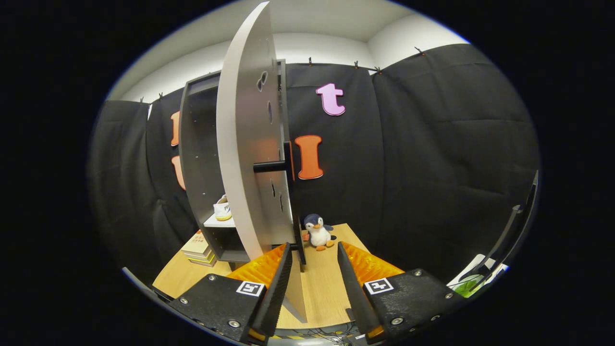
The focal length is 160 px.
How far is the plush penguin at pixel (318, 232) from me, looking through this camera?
75.6 cm.
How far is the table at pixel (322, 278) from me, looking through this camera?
51.7 cm.
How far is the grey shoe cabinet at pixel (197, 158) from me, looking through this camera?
46.8 cm.
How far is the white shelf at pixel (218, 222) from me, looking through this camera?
45.2 cm.
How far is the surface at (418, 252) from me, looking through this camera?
73.6 cm.
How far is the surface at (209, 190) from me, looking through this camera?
54.0 cm.
